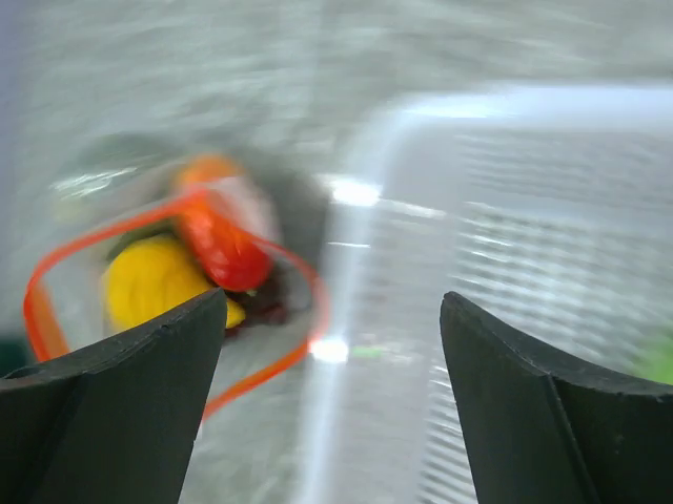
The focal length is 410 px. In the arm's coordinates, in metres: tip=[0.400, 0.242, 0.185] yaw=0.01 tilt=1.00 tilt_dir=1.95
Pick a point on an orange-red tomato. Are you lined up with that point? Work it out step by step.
Orange-red tomato: pixel (229, 256)
Going straight down, the gripper lands at: (454, 282)
Gap right in the image: about -0.125 m
Gap up in the image: about 0.017 m
Image right, in the arm's axes = (cos(yaw), sin(yaw)) = (cos(0.01), sin(0.01)) = (1.000, 0.010)
Image up, in the arm's axes = (-sin(yaw), cos(yaw)) = (-0.010, 1.000)
Move = gap right * image right + gap up * image up = -0.125 * (1.000, 0.010) + 0.017 * (-0.010, 1.000) = (-0.125, 0.016) m
New position = tip + move = (0.400, 0.242) + (-0.125, 0.016) = (0.275, 0.258) m
Distance to move = sqrt((-0.125)^2 + 0.016^2) = 0.126 m
Lined up (within 0.02 m)? 0.126 >= 0.02, so no
